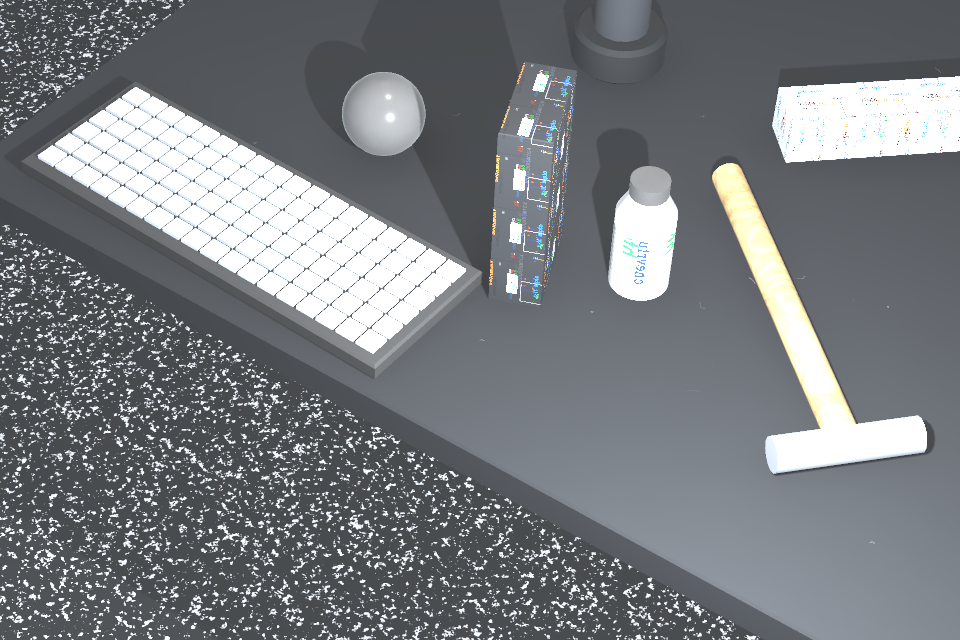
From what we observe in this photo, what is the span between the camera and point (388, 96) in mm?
1682

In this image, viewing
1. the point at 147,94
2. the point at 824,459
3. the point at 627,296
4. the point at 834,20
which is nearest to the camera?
the point at 824,459

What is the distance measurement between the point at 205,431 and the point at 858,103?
1.06 m

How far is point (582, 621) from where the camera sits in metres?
2.36

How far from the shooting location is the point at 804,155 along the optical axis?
173.7 centimetres

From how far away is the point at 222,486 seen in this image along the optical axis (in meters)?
2.47

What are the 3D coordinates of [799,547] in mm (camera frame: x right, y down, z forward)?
(217, 155, 1458)

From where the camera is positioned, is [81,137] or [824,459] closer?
[824,459]

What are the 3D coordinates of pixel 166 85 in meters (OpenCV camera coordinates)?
(-0.260, -0.195, 1.781)

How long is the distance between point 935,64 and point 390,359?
1.938ft

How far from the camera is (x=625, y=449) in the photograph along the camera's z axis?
151.5 centimetres

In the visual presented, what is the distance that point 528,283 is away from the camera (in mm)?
1595

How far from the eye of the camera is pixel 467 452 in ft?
4.96

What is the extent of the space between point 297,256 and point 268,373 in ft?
3.28

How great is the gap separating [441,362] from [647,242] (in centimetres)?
17.6

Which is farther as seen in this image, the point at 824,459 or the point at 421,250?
the point at 421,250

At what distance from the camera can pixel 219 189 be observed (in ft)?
5.47
